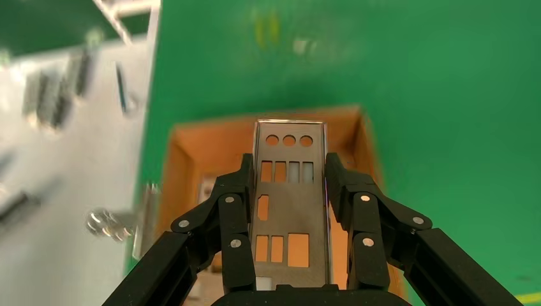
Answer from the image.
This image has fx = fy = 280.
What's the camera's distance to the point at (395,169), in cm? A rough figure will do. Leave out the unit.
34
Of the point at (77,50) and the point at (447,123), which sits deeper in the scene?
point at (77,50)
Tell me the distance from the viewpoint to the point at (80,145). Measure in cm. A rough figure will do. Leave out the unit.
48
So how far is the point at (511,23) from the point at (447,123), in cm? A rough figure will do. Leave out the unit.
15
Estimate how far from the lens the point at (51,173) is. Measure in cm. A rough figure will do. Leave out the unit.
46
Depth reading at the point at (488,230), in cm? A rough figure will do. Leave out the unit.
30
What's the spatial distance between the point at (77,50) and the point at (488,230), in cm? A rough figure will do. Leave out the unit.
75
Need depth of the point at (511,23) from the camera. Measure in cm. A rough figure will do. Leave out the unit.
35
